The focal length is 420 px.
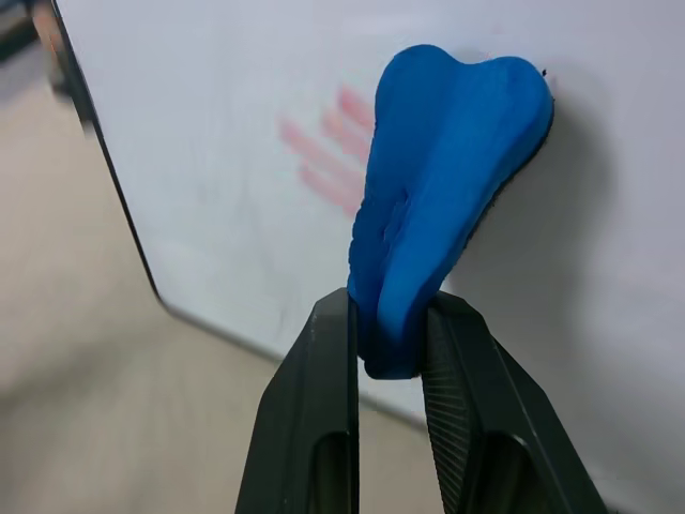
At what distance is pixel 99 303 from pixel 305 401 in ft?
0.794

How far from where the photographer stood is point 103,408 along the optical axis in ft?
0.708

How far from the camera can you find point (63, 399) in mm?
226

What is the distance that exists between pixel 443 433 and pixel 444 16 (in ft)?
0.289

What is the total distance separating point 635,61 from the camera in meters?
0.079

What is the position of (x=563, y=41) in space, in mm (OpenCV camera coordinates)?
(46, -43, 84)

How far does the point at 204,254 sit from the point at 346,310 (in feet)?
0.424

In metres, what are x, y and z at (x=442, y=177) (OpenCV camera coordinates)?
(0.021, -0.016, 0.085)

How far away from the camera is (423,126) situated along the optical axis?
0.286ft

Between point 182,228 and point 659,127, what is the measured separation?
175mm

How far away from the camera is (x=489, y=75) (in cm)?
7.9

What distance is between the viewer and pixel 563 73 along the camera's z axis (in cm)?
8.7

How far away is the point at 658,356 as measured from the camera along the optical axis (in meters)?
0.104

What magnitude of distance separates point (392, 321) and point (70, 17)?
174 mm

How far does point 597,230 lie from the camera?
3.77 inches

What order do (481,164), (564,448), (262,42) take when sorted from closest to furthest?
(564,448) → (481,164) → (262,42)

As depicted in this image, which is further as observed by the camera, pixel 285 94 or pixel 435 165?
pixel 285 94

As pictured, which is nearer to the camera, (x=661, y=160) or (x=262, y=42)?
(x=661, y=160)

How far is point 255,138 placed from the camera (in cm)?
14.1

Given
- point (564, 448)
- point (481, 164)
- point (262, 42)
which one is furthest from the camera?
point (262, 42)

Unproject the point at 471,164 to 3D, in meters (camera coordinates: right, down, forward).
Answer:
(0.026, -0.018, 0.082)

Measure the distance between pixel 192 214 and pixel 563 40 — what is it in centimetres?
14.9

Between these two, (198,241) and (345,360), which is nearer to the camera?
(345,360)
